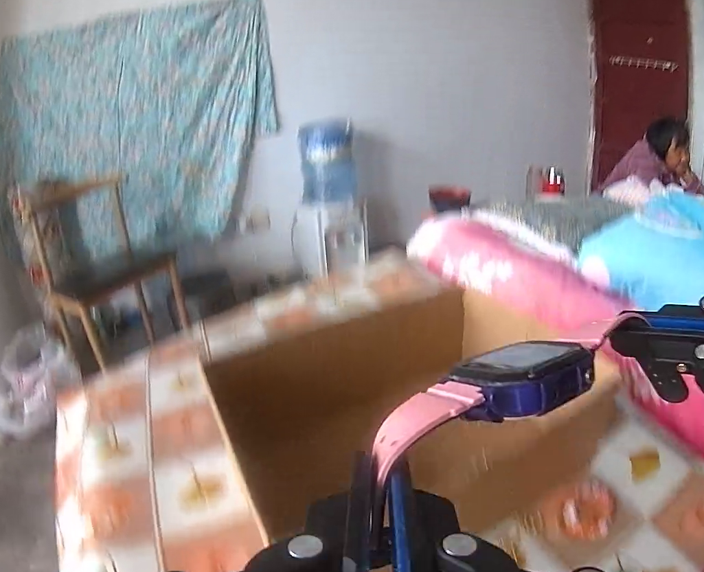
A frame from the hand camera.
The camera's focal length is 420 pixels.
pixel (x=488, y=479) camera depth	0.21 m.
depth diff pixel (x=77, y=250) - pixel (x=108, y=499)	1.11 m.
farther item, pixel (x=294, y=30) vs pixel (x=42, y=314)	Pixel (x=294, y=30).
pixel (x=312, y=174) distance from lens	1.64 m.
